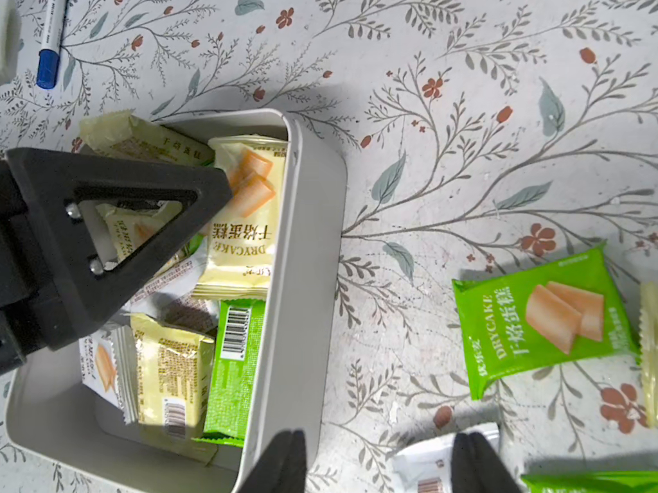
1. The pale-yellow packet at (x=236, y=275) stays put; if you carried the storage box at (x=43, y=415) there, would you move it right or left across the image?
right
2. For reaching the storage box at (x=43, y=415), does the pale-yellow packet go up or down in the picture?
down
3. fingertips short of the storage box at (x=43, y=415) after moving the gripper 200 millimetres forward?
no
